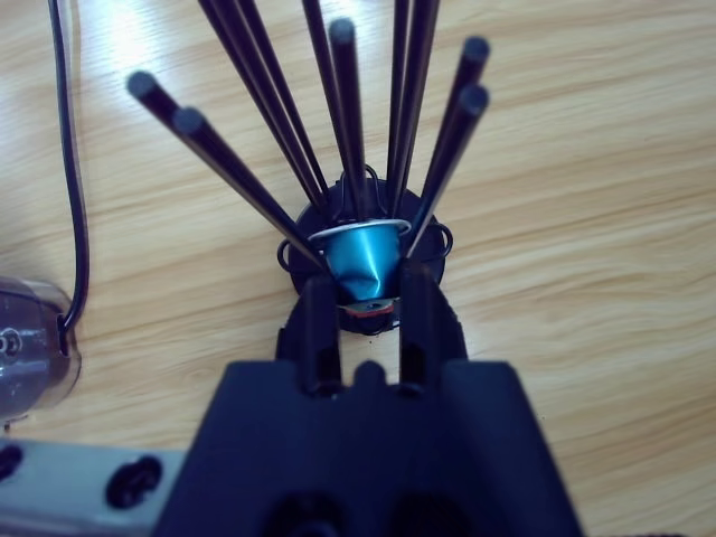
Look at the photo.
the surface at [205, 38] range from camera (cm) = 26.1
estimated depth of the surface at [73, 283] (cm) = 24.1
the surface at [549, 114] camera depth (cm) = 25.0
